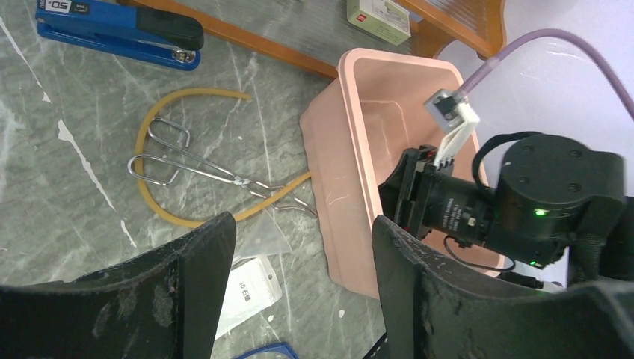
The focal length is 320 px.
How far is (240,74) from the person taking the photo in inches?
16.73

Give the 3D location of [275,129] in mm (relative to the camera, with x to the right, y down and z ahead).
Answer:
(-55, -70, 439)

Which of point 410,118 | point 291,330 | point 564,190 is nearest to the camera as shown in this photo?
point 564,190

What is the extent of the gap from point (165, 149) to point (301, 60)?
22.1 centimetres

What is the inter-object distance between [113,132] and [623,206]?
1.409 ft

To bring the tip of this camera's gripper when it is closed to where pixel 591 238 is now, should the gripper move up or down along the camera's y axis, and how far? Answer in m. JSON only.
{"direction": "down", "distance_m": 0.024}

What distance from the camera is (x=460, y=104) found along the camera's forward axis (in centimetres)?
29.3

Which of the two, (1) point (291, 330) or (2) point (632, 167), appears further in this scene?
(2) point (632, 167)

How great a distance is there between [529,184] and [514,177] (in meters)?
0.010

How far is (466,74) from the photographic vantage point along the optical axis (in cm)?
65.7

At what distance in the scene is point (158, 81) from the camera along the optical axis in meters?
0.368

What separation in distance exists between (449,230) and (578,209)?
10.9cm

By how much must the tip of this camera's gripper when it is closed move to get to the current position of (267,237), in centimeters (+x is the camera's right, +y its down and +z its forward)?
(-5.5, 5.3, 25.7)

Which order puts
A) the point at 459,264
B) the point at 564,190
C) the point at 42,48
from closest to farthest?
the point at 459,264, the point at 564,190, the point at 42,48

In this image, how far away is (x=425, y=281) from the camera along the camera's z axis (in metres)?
0.077

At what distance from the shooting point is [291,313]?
0.406 metres

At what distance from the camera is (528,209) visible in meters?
0.219

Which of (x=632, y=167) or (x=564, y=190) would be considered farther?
(x=632, y=167)

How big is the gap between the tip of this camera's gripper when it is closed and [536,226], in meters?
0.182

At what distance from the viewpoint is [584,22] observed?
19.51 inches

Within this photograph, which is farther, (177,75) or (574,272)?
(177,75)

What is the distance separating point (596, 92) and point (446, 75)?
0.289 meters

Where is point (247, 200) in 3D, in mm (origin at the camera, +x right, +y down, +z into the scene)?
(-85, 23, 401)

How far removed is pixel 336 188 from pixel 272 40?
0.241 m

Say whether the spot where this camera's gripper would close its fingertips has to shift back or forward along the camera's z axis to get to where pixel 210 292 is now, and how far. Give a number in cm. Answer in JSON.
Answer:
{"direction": "back", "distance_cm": 3.5}

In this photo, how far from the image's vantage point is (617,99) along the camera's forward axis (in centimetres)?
50.8

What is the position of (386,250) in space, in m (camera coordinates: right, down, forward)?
(0.026, 0.025, 0.117)
